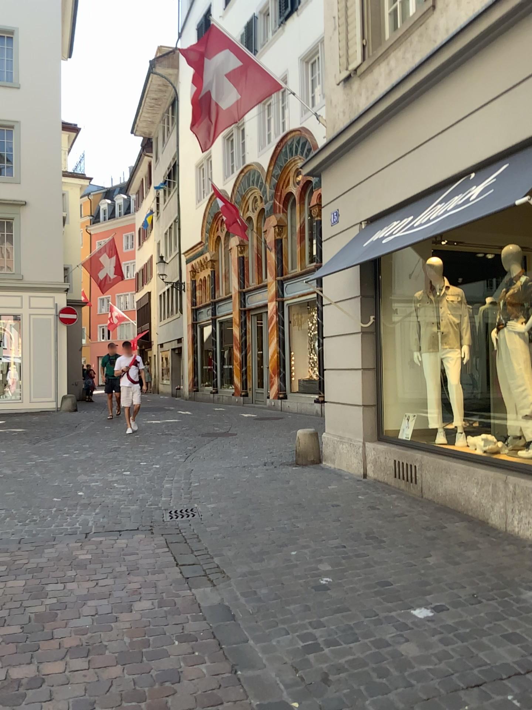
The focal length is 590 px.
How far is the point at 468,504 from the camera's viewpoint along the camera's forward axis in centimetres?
480

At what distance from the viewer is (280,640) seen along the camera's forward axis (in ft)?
9.41

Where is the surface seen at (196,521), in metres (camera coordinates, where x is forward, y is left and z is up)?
(4.87, 0.58, -1.39)

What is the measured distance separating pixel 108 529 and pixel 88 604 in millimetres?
1417

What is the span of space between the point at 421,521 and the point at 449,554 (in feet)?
2.54

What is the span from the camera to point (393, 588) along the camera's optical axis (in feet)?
11.2

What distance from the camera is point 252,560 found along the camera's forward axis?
3969 mm

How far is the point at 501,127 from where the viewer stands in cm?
452

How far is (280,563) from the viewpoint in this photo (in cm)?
390

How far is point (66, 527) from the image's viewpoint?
4.74 metres

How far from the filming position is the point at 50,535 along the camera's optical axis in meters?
4.54

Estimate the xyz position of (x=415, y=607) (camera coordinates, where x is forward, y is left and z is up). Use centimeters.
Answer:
(314, -79, -135)

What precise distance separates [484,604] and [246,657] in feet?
4.34

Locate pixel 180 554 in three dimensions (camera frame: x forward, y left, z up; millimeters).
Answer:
(4094, 604, -1398)

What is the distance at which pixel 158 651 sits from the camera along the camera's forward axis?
2.75 m
